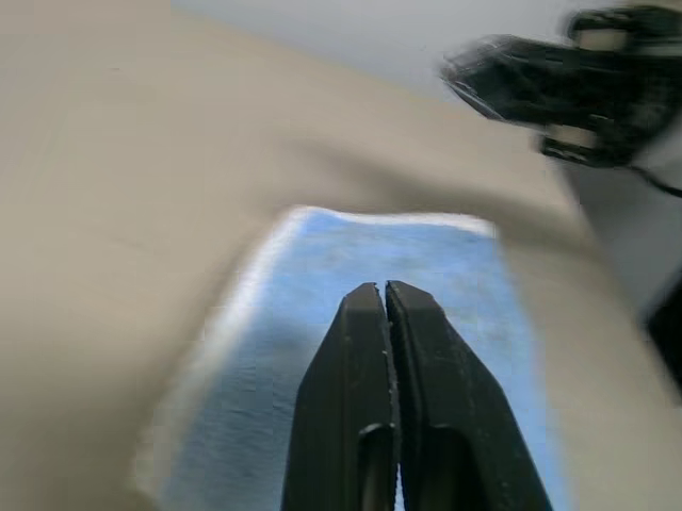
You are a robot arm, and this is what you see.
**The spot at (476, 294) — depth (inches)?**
9.4 in.

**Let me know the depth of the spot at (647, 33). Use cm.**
16.3 cm.

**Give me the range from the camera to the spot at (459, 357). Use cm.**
6.9 cm.

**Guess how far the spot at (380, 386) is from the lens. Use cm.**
6.3 cm.

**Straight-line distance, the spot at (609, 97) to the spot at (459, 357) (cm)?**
16.0 cm.

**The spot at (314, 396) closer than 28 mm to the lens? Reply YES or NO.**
NO.

